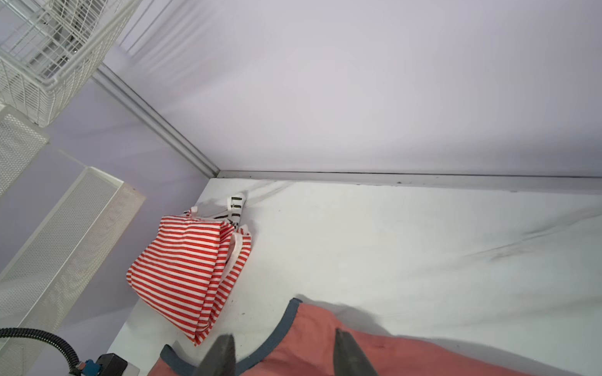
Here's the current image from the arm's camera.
Who's closer to the camera, the spot at pixel [514, 334] or the spot at pixel [368, 348]?
=> the spot at pixel [514, 334]
From where the camera is, is the spot at pixel [102, 182] the more distant one compared to the spot at pixel [516, 34]?
=> yep
From the camera, how far is the spot at pixel [211, 107] (centimeters)?
=> 48.4 cm
Determine whether the spot at pixel [581, 9] or the spot at pixel [275, 46] is closer to the camera.
=> the spot at pixel [581, 9]
